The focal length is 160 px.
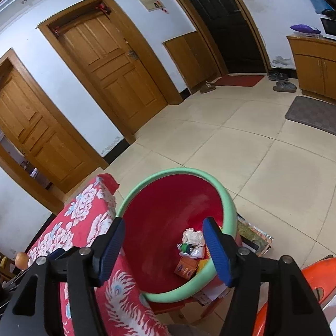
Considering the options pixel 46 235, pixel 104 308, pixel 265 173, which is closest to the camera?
pixel 104 308

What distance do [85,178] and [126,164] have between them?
79.4 cm

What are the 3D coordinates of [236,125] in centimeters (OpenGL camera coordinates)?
(55.7, 35.0, -120.1)

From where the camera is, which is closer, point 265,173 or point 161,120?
point 265,173

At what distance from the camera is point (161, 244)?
1.328ft

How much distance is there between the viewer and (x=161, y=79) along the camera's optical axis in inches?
78.23

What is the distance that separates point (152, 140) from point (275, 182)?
1.328 m

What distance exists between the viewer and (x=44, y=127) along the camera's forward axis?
150.1cm

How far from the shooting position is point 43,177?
2101mm

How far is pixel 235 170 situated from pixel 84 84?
1.692m

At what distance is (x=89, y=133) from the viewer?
163.2 cm

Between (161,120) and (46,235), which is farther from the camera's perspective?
(161,120)

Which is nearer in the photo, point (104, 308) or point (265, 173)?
point (104, 308)

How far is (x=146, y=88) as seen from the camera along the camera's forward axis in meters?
2.078

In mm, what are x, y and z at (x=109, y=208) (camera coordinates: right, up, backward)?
(-132, -91, -341)

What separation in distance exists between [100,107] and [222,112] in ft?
4.271

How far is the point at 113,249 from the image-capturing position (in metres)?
0.086

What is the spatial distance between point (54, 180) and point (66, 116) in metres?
1.034

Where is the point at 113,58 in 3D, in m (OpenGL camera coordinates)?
(-0.697, 1.447, -1.657)

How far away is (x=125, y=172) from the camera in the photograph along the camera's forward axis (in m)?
1.556

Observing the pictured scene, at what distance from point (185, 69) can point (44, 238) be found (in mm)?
2391

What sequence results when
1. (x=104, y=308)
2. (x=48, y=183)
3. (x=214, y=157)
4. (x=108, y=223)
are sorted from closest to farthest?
(x=104, y=308) < (x=108, y=223) < (x=214, y=157) < (x=48, y=183)

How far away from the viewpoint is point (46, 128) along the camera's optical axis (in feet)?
4.987
